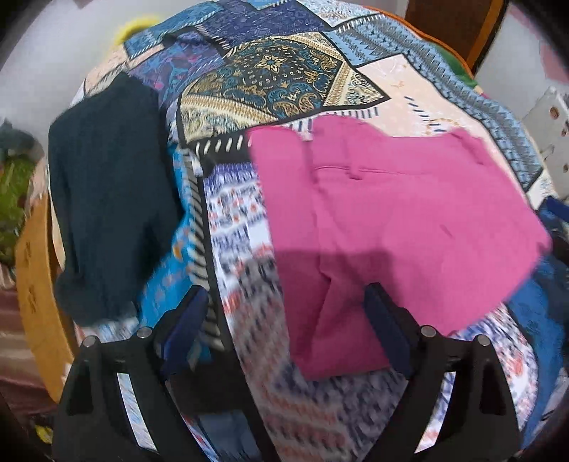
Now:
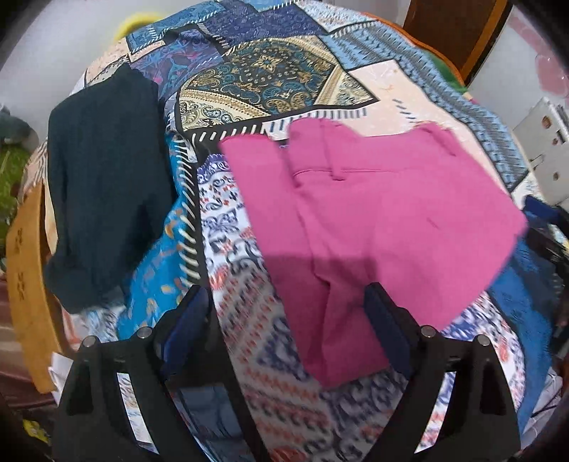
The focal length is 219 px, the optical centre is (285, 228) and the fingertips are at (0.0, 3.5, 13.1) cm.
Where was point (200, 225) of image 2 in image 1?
[209, 242]
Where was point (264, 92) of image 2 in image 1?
[269, 95]
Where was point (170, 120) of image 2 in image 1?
[172, 130]
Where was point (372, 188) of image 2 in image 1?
[388, 188]
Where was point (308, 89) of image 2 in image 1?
[315, 90]
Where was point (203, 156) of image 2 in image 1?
[209, 168]
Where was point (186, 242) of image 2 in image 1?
[196, 262]
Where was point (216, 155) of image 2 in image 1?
[223, 166]
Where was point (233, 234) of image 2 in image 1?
[244, 254]
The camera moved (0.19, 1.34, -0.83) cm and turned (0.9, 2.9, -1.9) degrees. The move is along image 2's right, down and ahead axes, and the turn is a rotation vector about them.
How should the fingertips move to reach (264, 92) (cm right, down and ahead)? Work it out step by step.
Match in image 1: (269, 95)
Lens distortion: too large to triangulate
Depth by eye ≈ 21.0 cm
Right of the camera ≈ -2.4 cm
Down from the camera ≈ -15.2 cm
From the fingertips = (right, down, depth) - fingertips = (-2.4, -15.2, 21.0) - (0.0, 3.5, 13.1) = (-2.4, -18.7, 7.9) cm
Between the fingers? no
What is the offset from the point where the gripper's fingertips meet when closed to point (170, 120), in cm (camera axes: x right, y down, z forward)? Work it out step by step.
Match in image 1: (172, 130)
Lens distortion: too large to triangulate
Depth by eye ≈ 18.7 cm
Right of the camera ≈ -12.1 cm
Down from the camera ≈ -11.4 cm
From the fingertips = (right, down, depth) - fingertips = (-12.1, -11.4, 18.7) - (0.0, 3.5, 13.1) = (-12.1, -14.9, 5.6) cm
Between the fingers? no
